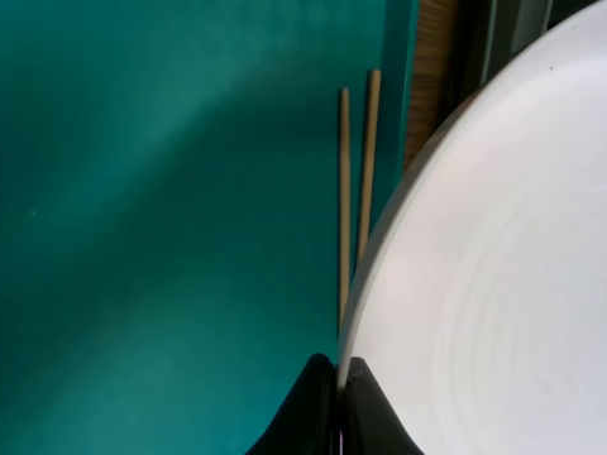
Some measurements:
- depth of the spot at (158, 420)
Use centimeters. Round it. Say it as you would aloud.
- Twenty-six centimetres.
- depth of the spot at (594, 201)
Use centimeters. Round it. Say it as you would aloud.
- Twelve centimetres.
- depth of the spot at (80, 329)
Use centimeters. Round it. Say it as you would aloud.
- Twenty-three centimetres.
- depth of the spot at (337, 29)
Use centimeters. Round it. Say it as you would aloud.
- Twenty-five centimetres.
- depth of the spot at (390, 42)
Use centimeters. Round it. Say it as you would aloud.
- Twenty-six centimetres.
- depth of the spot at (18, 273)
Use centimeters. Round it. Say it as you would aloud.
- Twenty-one centimetres.
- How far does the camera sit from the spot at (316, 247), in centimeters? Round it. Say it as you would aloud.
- Twenty-seven centimetres.
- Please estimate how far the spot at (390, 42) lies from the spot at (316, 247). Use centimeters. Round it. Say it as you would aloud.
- Fourteen centimetres.
